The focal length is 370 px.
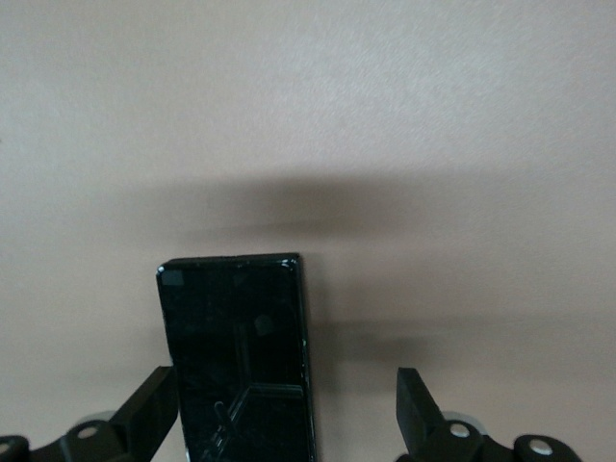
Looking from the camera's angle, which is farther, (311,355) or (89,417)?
(89,417)

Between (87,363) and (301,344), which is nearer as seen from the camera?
(301,344)

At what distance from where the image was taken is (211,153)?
17.3 centimetres

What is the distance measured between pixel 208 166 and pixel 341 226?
0.225ft

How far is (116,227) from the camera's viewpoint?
7.36 inches

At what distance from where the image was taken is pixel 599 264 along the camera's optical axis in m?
0.166

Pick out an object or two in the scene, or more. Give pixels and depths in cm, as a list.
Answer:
- long black phone (240, 361): 18.5 cm

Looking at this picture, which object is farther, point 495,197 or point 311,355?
point 311,355

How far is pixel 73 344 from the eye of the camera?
205 millimetres

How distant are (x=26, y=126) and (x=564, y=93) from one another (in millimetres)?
243

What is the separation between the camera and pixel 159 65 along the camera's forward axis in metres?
0.166

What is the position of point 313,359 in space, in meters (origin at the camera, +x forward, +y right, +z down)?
(0.194, 0.001, 0.065)

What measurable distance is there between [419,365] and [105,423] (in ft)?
0.455

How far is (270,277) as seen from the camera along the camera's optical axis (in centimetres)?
17.3

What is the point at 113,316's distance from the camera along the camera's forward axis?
0.199 m

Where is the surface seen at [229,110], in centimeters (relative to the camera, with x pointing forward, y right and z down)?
(16.8, -3.7, -5.6)

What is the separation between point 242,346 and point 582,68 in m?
0.191

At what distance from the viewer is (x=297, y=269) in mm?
173
